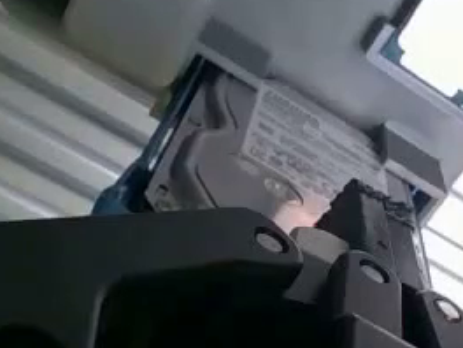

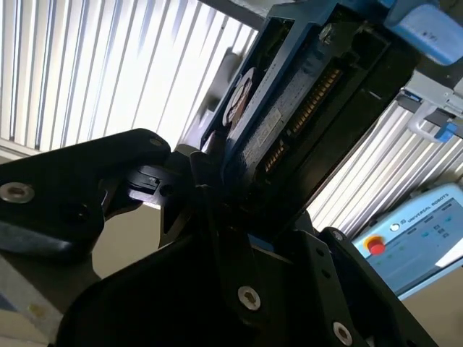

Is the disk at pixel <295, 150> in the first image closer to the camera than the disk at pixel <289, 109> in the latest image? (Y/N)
N
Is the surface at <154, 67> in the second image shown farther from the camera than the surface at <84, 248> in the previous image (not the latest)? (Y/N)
Y
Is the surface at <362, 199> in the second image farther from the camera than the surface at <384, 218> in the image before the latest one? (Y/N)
Y
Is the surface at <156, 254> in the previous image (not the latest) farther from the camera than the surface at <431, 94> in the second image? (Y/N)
N
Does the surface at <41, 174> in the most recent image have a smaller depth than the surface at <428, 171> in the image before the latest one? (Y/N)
Y
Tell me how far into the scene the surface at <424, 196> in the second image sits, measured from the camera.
approx. 497mm
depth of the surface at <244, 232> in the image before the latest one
approx. 114mm
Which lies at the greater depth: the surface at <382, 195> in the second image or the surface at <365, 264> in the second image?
the surface at <382, 195> in the second image
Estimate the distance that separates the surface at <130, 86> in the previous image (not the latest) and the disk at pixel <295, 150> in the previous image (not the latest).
approx. 111mm
